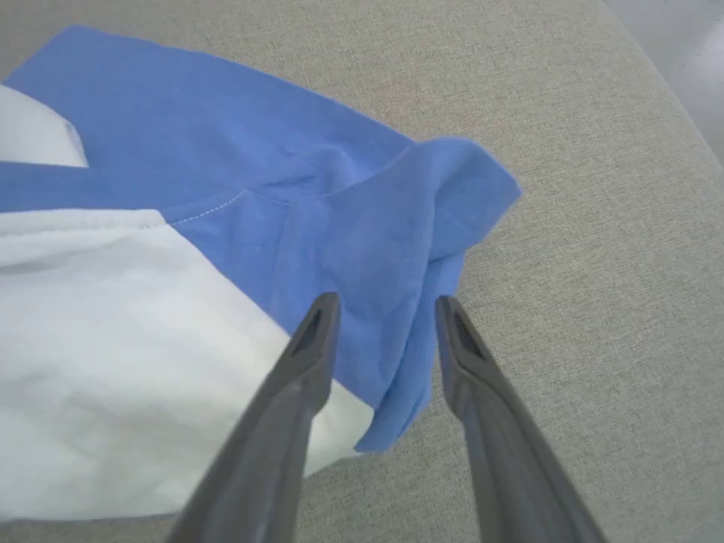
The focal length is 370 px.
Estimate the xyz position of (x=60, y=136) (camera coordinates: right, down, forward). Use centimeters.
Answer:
(-14.8, -6.6, 18.0)

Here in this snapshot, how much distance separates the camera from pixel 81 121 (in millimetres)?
203

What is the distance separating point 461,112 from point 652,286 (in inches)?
5.26

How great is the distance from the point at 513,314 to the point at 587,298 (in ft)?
0.124

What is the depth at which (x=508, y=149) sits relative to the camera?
0.201 meters

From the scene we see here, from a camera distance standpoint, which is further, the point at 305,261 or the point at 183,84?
the point at 183,84

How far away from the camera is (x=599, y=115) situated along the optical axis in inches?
8.39

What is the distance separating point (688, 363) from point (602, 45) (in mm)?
207

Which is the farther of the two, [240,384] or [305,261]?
[305,261]

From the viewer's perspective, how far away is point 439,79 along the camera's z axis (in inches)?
8.49

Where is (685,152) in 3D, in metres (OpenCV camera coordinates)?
(0.188, -0.069, 0.205)

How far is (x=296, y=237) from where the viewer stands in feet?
0.553

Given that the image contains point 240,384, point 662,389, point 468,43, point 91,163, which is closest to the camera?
point 240,384

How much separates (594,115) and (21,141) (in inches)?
11.88

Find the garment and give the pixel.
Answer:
(357, 225)

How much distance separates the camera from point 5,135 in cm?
17.0

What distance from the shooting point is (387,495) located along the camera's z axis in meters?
0.153

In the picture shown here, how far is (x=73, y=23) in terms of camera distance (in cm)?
24.1
